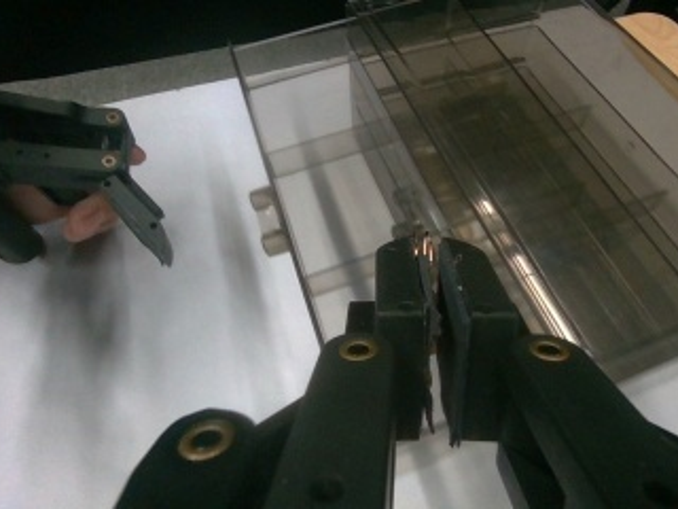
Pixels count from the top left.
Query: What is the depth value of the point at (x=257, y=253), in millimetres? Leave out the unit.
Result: 298
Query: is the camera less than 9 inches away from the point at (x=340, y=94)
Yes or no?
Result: No
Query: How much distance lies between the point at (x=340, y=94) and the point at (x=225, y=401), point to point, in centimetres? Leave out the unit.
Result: 24.7
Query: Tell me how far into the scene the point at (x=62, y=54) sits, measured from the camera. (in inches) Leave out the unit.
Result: 49.3
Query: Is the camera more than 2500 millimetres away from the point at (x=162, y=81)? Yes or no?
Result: No
